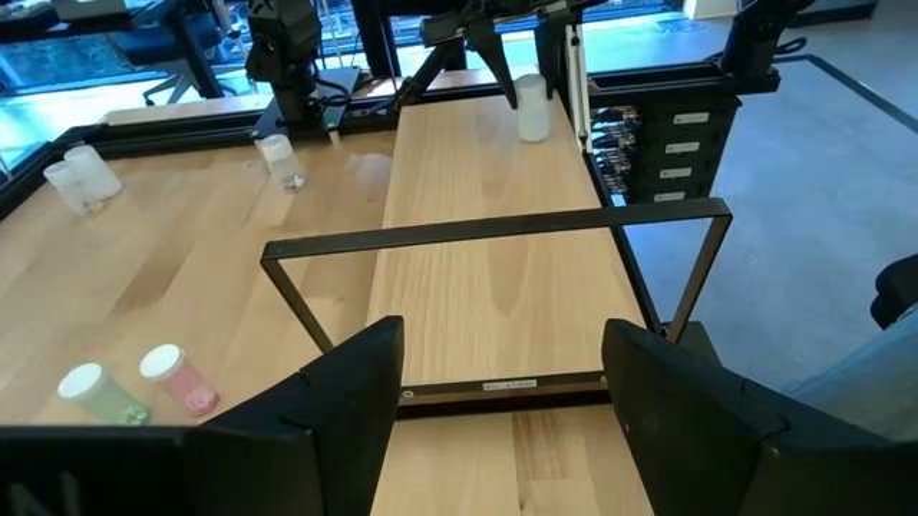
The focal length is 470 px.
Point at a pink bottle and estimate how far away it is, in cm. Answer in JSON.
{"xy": [167, 367], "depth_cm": 31.5}
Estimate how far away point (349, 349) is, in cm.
8.6
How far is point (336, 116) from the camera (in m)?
0.650
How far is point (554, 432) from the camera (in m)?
0.318
